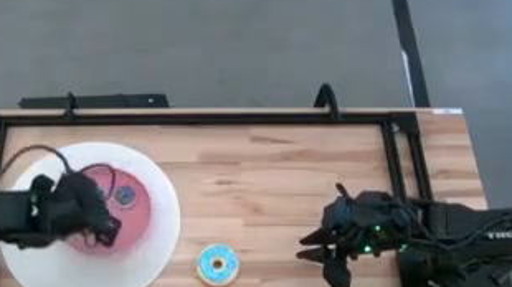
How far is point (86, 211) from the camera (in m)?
0.822
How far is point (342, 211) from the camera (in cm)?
89.2
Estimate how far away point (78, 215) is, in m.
0.816
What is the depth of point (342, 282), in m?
0.879
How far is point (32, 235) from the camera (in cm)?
80.1
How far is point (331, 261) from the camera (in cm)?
88.5
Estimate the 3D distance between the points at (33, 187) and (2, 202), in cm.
17.4
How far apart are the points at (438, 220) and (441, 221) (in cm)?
0.5
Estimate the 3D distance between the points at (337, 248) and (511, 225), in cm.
26.4
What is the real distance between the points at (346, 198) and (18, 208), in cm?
57.4
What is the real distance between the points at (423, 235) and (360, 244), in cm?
10.5
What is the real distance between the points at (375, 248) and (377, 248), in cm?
0.3
